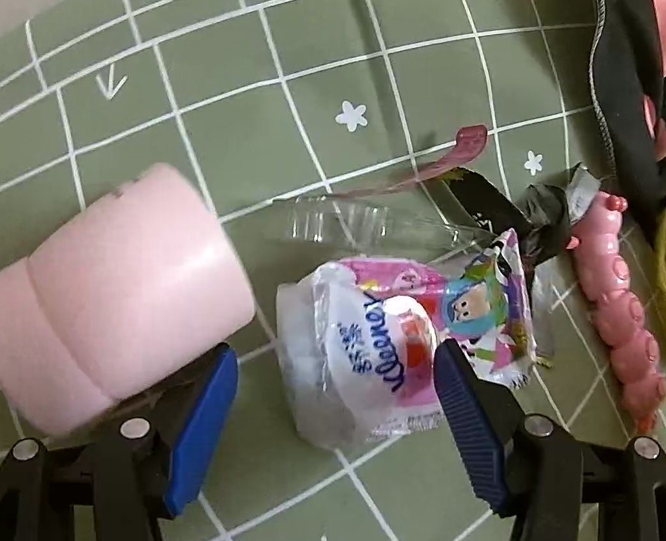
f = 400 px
I'd like the distance from the camera to the spot at (40, 217). -> Close to 4.6 inches.
How far from the camera would you say the spot at (579, 394) is? -> Somewhere near 6.3 inches.
Kindly provide the distance between the spot at (516, 4) and the spot at (579, 394). -> About 7.9 inches apart.
How far do you reckon the spot at (482, 439) is from the spot at (448, 73)? -> Roughly 6.0 inches in a straight line.
camera to the spot at (482, 439) longer than camera to the spot at (585, 54)? -> No.
How far is the spot at (532, 195) from the spot at (40, 217)? -> Approximately 8.6 inches.
Please report the distance between the lens and the spot at (532, 195). -> The depth is 7.0 inches.
